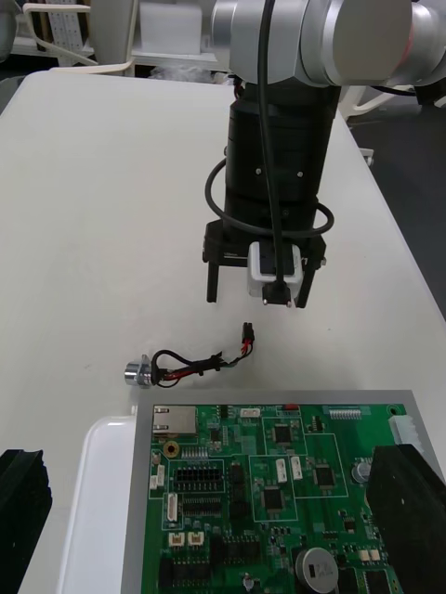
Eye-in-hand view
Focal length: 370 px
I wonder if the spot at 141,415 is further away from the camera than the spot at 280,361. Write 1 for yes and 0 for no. 0
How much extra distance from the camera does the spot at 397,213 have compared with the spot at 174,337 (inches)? 61.3 in
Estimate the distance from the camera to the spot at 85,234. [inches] 20.9 in
